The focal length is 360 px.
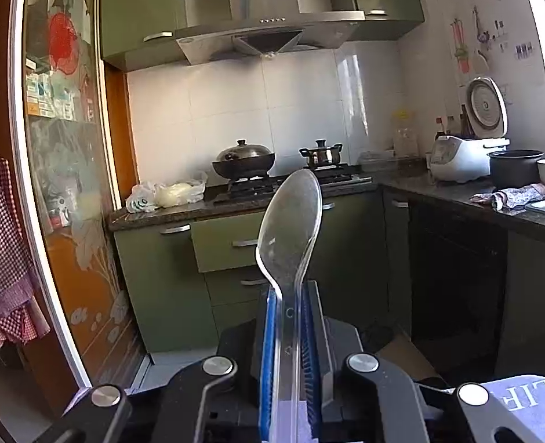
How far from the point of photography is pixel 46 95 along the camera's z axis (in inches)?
43.75

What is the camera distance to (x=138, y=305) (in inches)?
65.19

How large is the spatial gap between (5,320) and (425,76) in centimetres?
239.7

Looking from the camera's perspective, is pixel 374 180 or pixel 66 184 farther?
pixel 374 180

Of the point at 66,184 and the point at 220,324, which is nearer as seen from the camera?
the point at 66,184

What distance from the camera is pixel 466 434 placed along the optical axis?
0.055 metres

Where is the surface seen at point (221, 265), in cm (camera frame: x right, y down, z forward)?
(-21.6, 18.9, 151.0)

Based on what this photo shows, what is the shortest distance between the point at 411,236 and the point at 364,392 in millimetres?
1372

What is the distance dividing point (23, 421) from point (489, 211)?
207.3 centimetres

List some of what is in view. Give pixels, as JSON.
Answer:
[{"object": "clear plastic spoon", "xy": [289, 228]}]

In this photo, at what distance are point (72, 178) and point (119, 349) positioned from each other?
78.3 cm

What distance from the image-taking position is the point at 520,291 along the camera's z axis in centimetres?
70.1

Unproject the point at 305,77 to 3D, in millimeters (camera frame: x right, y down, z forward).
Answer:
(197, -879, 2056)

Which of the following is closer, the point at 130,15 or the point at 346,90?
the point at 130,15

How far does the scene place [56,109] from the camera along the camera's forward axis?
118.9cm

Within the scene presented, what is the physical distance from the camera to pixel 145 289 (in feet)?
5.357

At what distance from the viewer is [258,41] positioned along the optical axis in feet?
5.593

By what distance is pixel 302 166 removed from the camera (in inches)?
84.14
